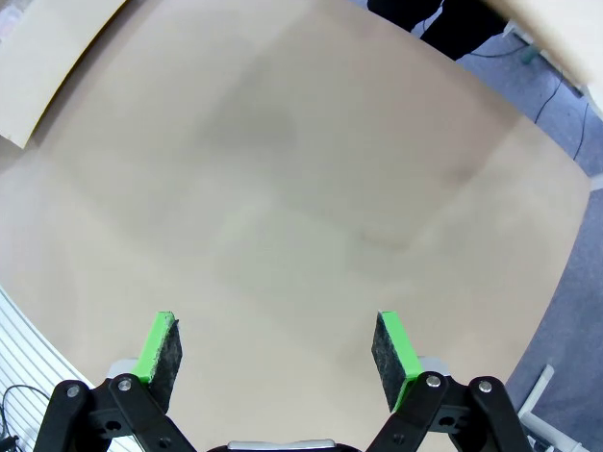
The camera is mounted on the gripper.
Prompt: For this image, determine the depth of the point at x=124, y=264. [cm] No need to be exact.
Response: 36 centimeters

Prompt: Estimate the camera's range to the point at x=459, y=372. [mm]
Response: 353 millimeters

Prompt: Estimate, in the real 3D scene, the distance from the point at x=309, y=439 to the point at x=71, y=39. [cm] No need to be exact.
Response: 56 centimeters

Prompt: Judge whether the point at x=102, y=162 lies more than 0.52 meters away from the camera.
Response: No

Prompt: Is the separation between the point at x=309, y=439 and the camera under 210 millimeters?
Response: No

